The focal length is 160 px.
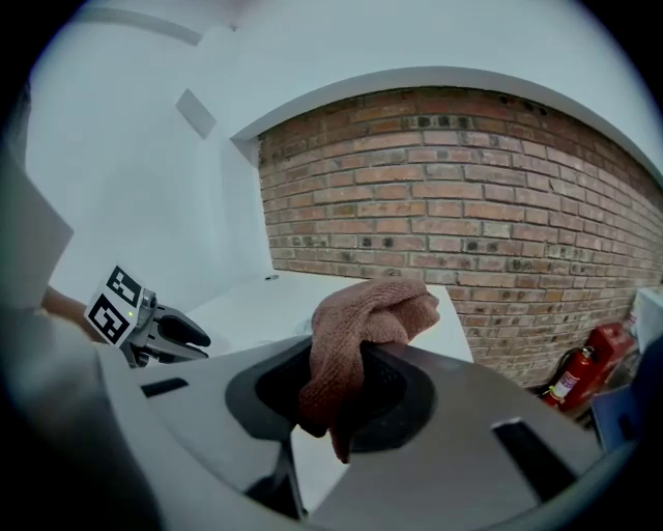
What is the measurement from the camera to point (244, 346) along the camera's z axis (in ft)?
1.035

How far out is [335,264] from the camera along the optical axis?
2.190 feet

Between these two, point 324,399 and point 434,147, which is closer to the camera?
point 324,399

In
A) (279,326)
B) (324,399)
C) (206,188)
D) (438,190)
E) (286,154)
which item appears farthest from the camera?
(286,154)

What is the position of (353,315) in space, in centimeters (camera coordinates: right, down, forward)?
(1.2, 3.0, 8.4)

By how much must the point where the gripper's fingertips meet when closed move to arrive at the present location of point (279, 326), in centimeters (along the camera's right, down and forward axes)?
(-13.2, 12.1, 28.2)

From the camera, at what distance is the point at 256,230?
0.745 metres

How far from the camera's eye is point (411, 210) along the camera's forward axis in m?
0.485

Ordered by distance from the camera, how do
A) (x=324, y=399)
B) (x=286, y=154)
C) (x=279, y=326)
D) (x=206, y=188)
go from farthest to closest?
(x=286, y=154) → (x=206, y=188) → (x=279, y=326) → (x=324, y=399)

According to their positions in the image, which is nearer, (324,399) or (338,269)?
(324,399)

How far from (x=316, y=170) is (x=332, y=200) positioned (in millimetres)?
143

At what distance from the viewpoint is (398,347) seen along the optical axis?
8.2 cm

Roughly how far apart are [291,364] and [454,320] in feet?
1.431

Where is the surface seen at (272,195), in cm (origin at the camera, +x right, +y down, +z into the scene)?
(-28.5, -31.8, 70.6)

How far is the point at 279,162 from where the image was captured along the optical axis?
2.107 feet

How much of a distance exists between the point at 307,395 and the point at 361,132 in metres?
0.683

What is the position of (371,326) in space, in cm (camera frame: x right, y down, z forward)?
(2.3, 3.8, 8.7)

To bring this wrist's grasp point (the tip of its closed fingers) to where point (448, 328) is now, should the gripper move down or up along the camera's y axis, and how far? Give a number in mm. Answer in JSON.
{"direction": "down", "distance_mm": 111}

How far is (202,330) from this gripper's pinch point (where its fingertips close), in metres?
0.272

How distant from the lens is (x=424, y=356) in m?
0.068

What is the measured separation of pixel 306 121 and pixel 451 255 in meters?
0.775

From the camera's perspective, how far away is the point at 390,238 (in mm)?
543

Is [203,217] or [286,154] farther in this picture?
[286,154]

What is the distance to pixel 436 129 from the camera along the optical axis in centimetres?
36.8

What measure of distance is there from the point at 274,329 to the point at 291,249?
439 millimetres

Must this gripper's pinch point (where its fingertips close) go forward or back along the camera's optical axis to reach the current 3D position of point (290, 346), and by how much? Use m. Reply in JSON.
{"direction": "back", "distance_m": 0.022}

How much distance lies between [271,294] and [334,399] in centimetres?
54.2
